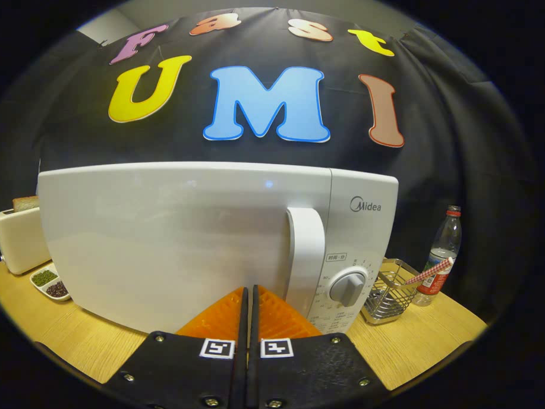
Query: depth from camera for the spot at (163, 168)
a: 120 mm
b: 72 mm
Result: a
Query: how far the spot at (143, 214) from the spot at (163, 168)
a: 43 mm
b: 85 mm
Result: a
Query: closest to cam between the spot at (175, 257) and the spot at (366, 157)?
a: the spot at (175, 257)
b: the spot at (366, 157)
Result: a
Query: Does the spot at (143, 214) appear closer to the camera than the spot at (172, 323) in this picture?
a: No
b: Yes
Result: b
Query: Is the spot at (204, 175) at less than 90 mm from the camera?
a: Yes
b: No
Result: b
